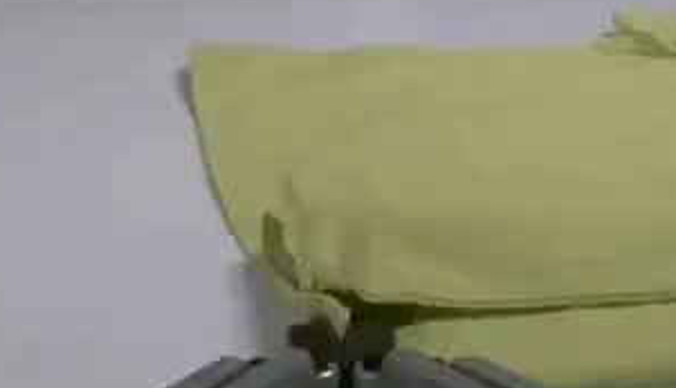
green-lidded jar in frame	no
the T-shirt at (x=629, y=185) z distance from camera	12.8 in
